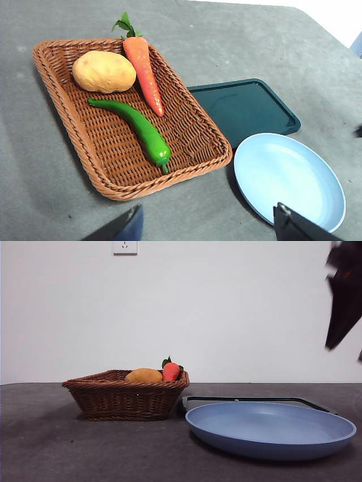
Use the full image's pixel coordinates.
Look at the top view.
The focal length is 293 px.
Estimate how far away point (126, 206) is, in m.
0.381
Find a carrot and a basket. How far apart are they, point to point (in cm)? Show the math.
Carrot: at (146, 71), depth ≈ 48.0 cm
Basket: at (94, 178), depth ≈ 32.4 cm
Gap in the image plane ≈ 16.4 cm
Depth gap = 48.0 − 32.4 = 15.6 cm
Distance = √(gap in the image plane² + depth gap²) = √(16.4² + 15.6²) = 22.6 cm
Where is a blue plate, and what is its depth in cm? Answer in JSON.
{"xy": [324, 185], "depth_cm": 52.4}
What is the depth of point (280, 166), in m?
0.525
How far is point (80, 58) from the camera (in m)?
0.445
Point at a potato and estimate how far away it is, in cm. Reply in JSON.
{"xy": [103, 71], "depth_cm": 44.3}
